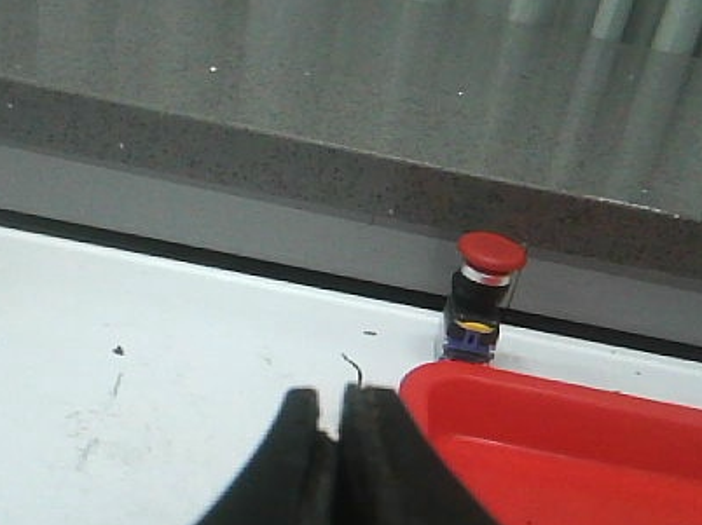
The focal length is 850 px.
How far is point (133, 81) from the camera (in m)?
0.554
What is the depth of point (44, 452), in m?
0.368
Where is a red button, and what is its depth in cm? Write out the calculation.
Pixel: (493, 253)
Endpoints: (461, 253), (526, 253)
Span in pixels = 526 - 461 = 65 px
Physical span ≈ 3.7 cm
Distance = focal length * physical span / span in pixels = 850 * 3.7 / 65 = 48.4 cm
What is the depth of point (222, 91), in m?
0.571
